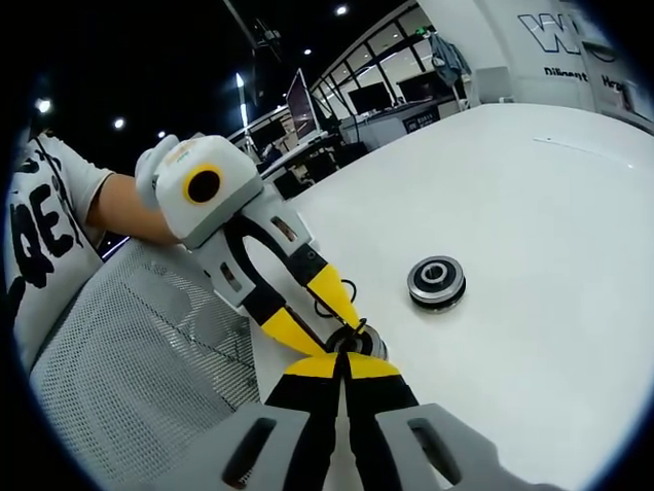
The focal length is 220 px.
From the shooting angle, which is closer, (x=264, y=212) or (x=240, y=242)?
(x=264, y=212)

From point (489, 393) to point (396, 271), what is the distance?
0.134 meters

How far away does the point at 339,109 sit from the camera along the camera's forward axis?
4197mm

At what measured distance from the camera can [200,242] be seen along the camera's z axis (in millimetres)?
147

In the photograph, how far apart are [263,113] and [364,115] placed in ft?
11.009

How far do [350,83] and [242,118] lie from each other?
8.289ft

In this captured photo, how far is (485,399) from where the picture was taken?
7.0 centimetres

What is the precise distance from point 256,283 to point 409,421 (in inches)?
4.81

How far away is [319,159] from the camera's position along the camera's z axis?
304.3 cm

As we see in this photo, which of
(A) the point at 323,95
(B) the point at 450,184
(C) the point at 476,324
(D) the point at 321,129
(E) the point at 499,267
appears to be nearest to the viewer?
(C) the point at 476,324

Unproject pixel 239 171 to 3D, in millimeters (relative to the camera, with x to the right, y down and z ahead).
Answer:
(-61, -51, 135)

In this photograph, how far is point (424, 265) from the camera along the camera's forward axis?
152 millimetres

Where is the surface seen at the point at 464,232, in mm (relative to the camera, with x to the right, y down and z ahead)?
(132, -14, 180)

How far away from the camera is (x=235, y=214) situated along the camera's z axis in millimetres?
160

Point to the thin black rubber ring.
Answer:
[354,286]

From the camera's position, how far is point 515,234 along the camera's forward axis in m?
0.140

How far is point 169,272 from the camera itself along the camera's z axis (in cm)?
22.6
